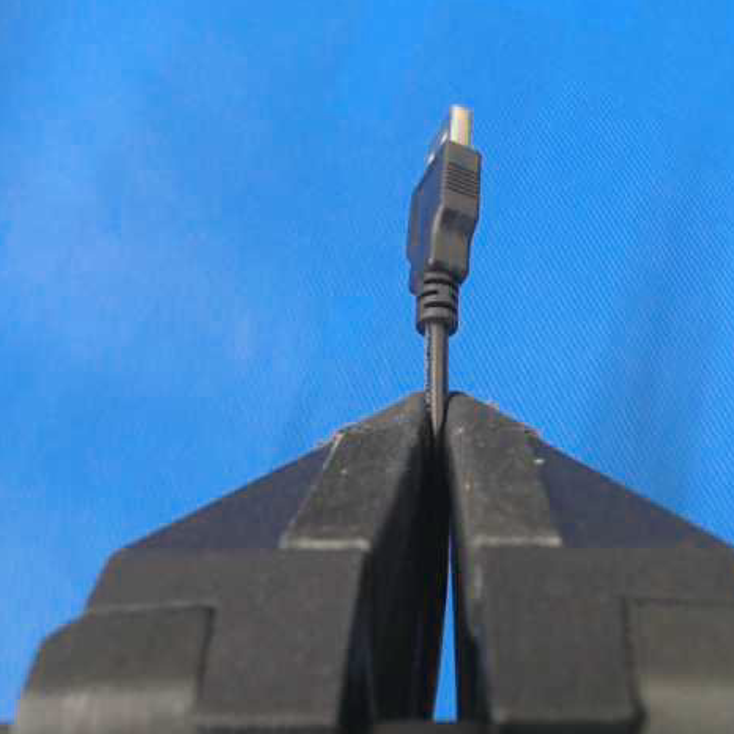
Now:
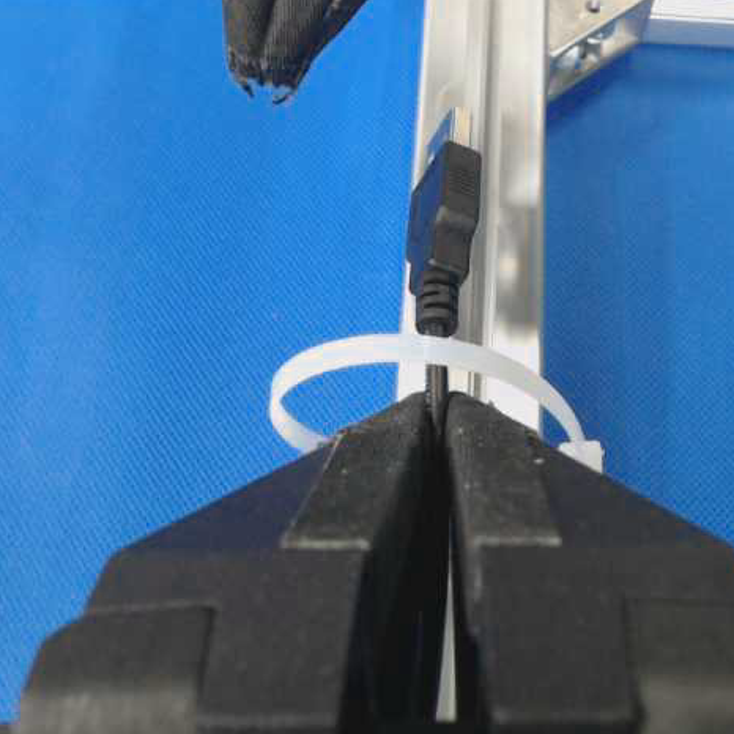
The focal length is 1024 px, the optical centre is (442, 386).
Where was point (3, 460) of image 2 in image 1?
hidden
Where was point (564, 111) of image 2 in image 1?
out of view
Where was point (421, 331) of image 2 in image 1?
moved
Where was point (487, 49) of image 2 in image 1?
out of view
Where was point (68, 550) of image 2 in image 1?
hidden
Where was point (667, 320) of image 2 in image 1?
out of view
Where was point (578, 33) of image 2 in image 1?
out of view
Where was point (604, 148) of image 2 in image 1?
out of view
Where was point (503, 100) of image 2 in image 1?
out of view
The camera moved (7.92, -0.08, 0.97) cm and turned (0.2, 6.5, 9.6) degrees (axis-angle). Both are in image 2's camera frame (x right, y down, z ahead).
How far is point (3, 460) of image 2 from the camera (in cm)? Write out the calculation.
In image 1: hidden, so can't triangulate
Depth ≈ 21.8 cm
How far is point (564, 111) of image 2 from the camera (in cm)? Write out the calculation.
In image 1: out of view, so can't triangulate
Depth ≈ 26.7 cm
